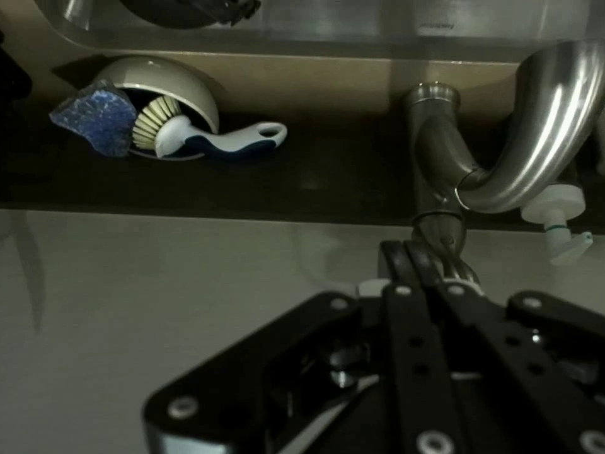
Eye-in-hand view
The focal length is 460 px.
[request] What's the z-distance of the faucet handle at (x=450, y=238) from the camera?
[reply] 40.4 cm
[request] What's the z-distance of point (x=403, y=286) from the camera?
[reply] 12.9 cm
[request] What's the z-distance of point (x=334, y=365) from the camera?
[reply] 12.3 cm
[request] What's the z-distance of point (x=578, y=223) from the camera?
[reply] 50.8 cm
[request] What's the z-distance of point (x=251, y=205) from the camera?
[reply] 54.0 cm
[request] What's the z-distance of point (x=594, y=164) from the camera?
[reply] 46.5 cm
